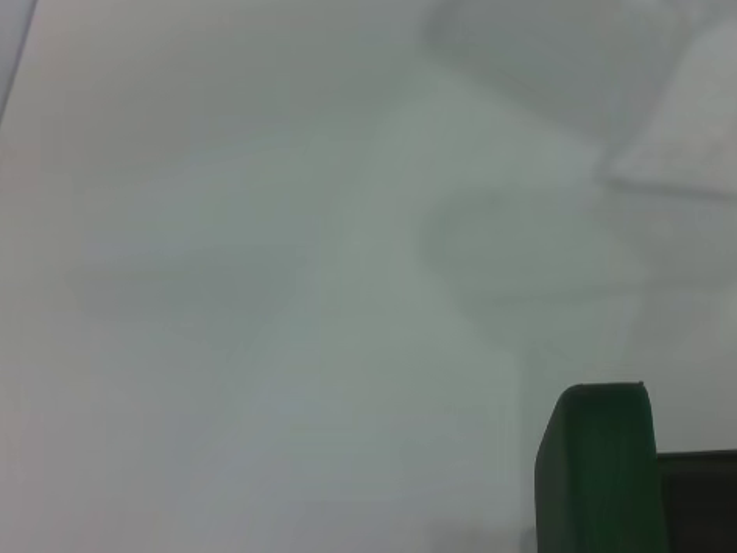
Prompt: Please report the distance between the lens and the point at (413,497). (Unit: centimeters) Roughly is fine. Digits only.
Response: 30

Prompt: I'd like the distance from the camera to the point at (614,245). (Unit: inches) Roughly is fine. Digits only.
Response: 12

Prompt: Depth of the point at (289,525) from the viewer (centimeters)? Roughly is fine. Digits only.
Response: 31

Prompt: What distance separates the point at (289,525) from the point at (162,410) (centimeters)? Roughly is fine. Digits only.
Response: 7

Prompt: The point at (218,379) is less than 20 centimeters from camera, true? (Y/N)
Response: N

